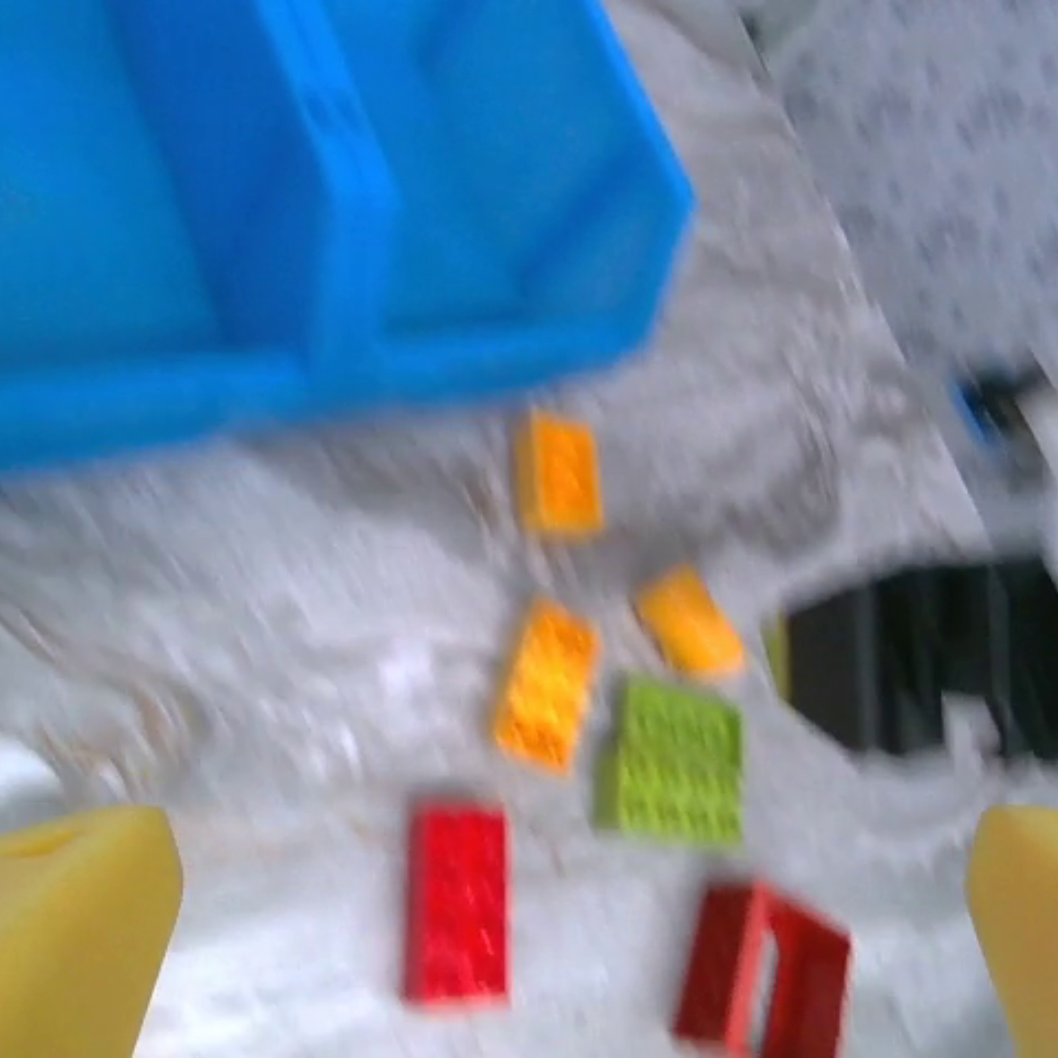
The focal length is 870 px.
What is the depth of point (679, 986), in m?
0.35
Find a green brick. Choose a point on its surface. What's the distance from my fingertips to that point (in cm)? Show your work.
Where the fingertips would meet: pixel (571, 855), depth ≈ 9.3 cm
Green brick: pixel (673, 721), depth ≈ 37.9 cm
Forward = object depth - fingertip depth = 37.9 - 9.3 = 28.6 cm
Right of the fingertips ≈ 4.8 cm
Down from the fingertips ≈ 4.9 cm
Distance = sqrt(forward^2 + right^2 + down^2) = sqrt(28.6^2 + 4.8^2 + 4.9^2) = 29.4 cm
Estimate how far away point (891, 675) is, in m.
0.26
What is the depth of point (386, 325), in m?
0.39
